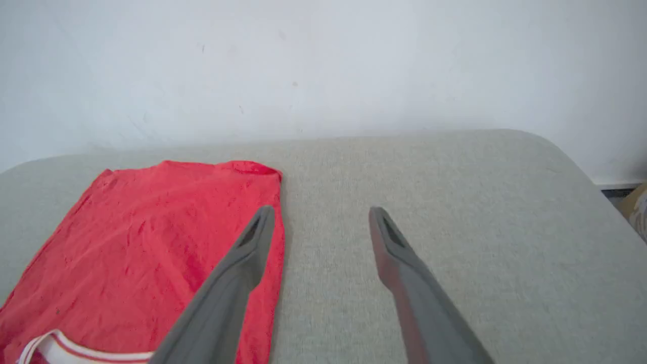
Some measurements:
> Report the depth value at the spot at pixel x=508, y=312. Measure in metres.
I'd estimate 0.216 metres.
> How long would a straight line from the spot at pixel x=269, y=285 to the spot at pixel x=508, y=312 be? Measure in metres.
They're about 0.219 metres apart.
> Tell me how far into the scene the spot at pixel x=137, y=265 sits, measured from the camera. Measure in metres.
0.275 metres from the camera.
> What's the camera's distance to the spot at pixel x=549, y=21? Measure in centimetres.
Depth: 37.3 centimetres.
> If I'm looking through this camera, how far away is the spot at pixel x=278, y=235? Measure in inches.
It's about 10.8 inches away.
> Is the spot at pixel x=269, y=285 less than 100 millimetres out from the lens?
no
